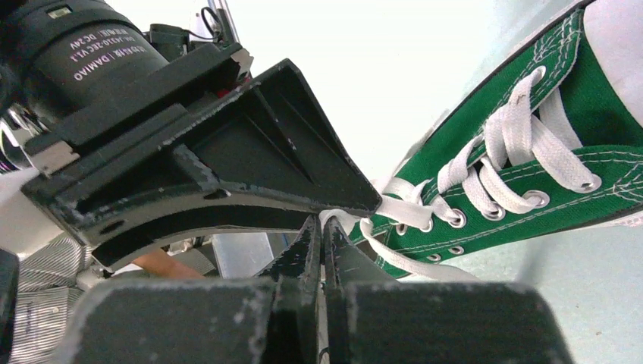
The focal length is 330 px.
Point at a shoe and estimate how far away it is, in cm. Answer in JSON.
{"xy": [523, 171], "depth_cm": 12.9}
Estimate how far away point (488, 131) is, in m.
0.14
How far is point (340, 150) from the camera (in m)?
0.15
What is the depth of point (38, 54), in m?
0.12
